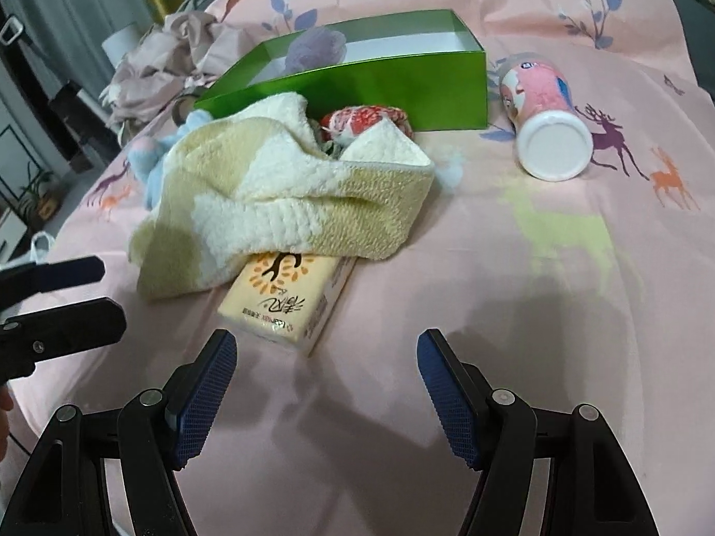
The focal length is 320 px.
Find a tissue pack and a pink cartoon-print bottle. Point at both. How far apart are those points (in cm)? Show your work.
Tissue pack: pixel (287, 297), depth ~ 14.8 cm
Pink cartoon-print bottle: pixel (546, 124), depth ~ 14.9 cm
Gap in the image plane ~ 18.1 cm
Depth gap = 14.9 - 14.8 = 0.1 cm
Distance = sqrt(gap in the image plane**2 + depth gap**2) = sqrt(18.1**2 + 0.1**2) = 18.1 cm
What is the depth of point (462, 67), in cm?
19.3
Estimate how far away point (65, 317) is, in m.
0.08
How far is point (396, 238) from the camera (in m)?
0.17
